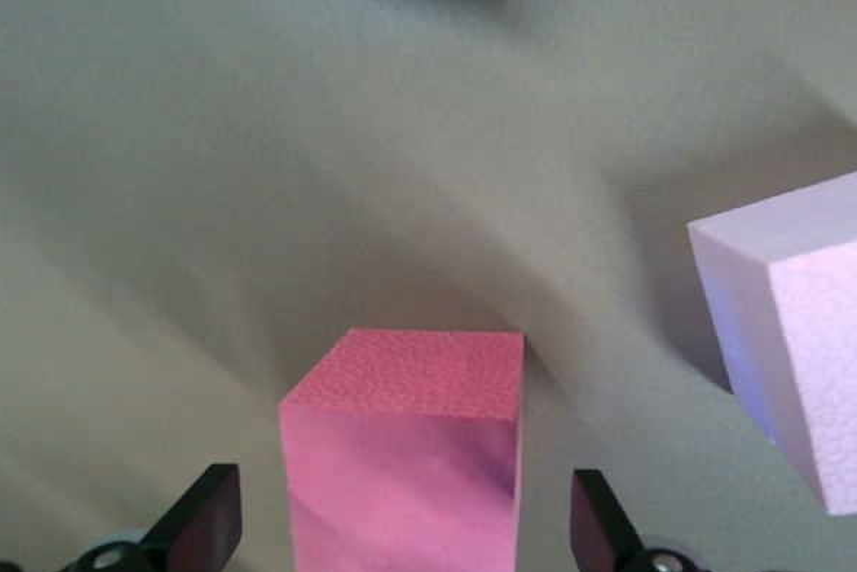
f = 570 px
Distance from the fingertips to the pink block at <400, 427>: 38 mm.
